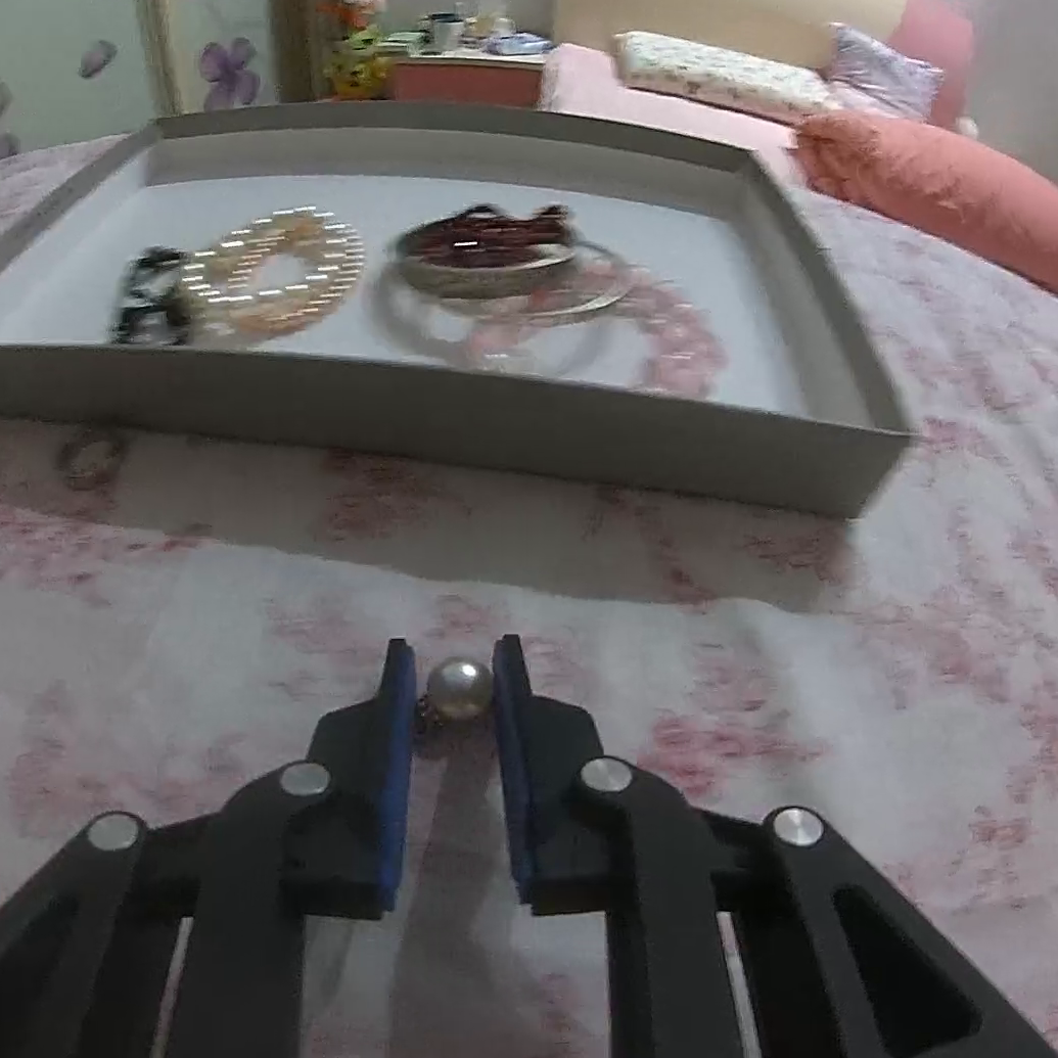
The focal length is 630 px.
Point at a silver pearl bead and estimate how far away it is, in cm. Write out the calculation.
Position in the image: (459, 685)
Edges: (458, 657), (458, 724)
Apparent size = 724 − 657 = 67 px
True size ≈ 1.3 cm
Depth = focal length × true size ÷ apparent size = 630 × 1.3 ÷ 67 = 12.2 cm
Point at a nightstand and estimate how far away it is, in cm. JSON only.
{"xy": [437, 76], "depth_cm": 156.9}
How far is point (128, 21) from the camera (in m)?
0.97
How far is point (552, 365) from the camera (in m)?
0.19
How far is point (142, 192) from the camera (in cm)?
28.4
